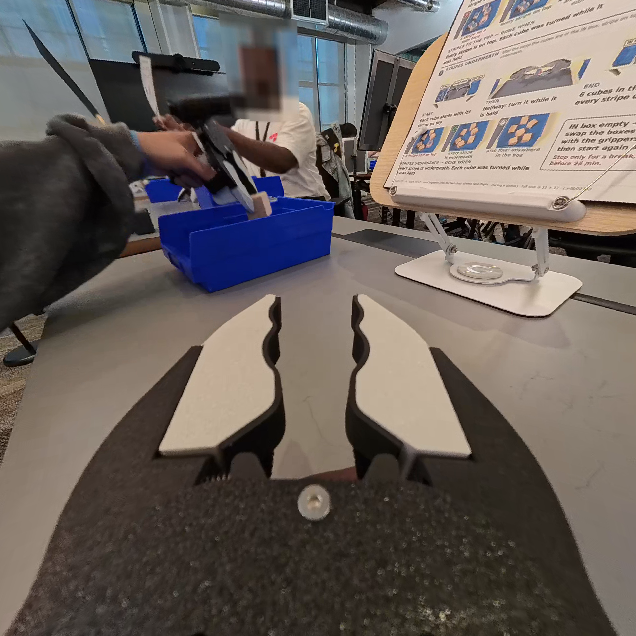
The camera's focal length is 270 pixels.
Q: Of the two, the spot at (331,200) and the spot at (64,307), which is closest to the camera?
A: The spot at (64,307) is closest.
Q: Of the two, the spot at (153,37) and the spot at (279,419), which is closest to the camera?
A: The spot at (279,419) is closest.
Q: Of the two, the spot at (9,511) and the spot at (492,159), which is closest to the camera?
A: The spot at (9,511) is closest.
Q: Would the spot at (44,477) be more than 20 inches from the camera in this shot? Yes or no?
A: No
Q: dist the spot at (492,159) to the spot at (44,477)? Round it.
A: It's about 20 inches.
